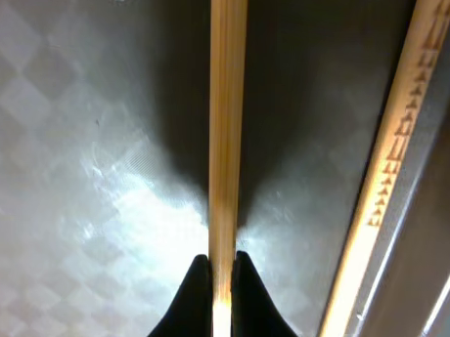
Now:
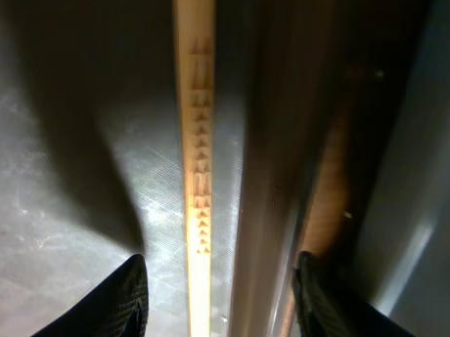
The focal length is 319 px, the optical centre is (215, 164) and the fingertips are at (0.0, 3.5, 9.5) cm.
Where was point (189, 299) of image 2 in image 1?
[335, 286]
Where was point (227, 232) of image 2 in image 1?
[401, 207]
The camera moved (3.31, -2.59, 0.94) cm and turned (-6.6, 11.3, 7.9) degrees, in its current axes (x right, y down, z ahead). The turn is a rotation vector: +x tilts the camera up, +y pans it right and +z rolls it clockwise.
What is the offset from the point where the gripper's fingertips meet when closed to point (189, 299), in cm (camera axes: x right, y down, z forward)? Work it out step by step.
Same point in image 1: (335, 286)
Lens distortion: small
Without the rotation = (335, 286) rotated by (6.6, -11.3, -7.9) degrees = (276, 228)
Disparity in x = 276 - 189 = 87 px
Pixels from centre = 276 - 215 = 61 px
Depth = (focal length * move right - pixels from centre * move ahead) / disparity = (319 * 3.31 - 61 * 0.94) / 87 = (1055.89 - 57.34) / 87 = 998.55 / 87 = 11.5 cm
Right of the camera = (x - centre x) * depth / focal length = (189 - 215) * 11.5 / 319 = -0.9 cm
Down from the camera = (y - centre y) * depth / focal length = (299 - 164) * 11.5 / 319 = 4.9 cm
Offset = (right, down, depth) - fingertips = (-0.9, 4.9, 11.5) - (0.0, 3.5, 9.5) = (-0.9, 1.4, 2.0) cm
Would closing now pinch that exact spot? no
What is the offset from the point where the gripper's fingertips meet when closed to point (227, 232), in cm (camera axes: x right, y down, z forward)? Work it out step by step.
Same point in image 1: (401, 207)
Lens distortion: small
Without the rotation = (401, 207) rotated by (6.6, -11.3, -7.9) degrees = (325, 148)
Disparity in x = 325 - 227 = 98 px
Pixels from centre = 325 - 215 = 110 px
Depth = (focal length * move right - pixels from centre * move ahead) / disparity = (319 * 3.31 - 110 * 0.94) / 98 = (1055.89 - 103.4) / 98 = 952.49 / 98 = 9.7 cm
Right of the camera = (x - centre x) * depth / focal length = (227 - 215) * 9.7 / 319 = 0.4 cm
Down from the camera = (y - centre y) * depth / focal length = (232 - 164) * 9.7 / 319 = 2.1 cm
Offset = (right, down, depth) - fingertips = (0.4, 2.1, 9.7) - (0.0, 3.5, 9.5) = (0.4, -1.4, 0.2) cm
Would closing now pinch that exact spot? maybe
